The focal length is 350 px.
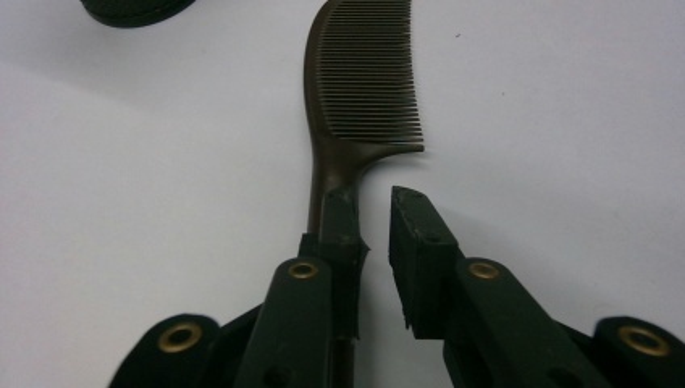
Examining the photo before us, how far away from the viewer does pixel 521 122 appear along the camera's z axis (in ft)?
0.49

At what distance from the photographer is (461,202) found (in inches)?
5.40

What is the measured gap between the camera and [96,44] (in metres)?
0.20

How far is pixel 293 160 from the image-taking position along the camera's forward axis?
0.503 ft

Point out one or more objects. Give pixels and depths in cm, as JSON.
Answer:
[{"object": "comb", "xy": [364, 89], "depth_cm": 16.1}]

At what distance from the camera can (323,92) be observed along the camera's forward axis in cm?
15.9

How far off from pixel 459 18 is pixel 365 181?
104 mm

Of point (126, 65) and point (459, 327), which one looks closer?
point (459, 327)

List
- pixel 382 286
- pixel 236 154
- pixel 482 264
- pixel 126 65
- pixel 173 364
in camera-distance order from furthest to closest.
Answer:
pixel 126 65
pixel 236 154
pixel 382 286
pixel 482 264
pixel 173 364

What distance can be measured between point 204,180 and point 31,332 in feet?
0.28

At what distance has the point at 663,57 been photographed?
0.511 feet

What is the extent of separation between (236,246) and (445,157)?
0.303ft

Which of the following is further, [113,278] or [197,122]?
[197,122]

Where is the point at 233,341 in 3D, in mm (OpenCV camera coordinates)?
(-20, 27, 64)

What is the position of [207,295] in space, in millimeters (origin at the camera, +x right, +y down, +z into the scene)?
(-51, 38, 132)

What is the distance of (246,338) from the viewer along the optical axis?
6.6 centimetres

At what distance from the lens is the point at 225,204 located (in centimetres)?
14.8

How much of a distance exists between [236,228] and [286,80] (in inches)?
3.08
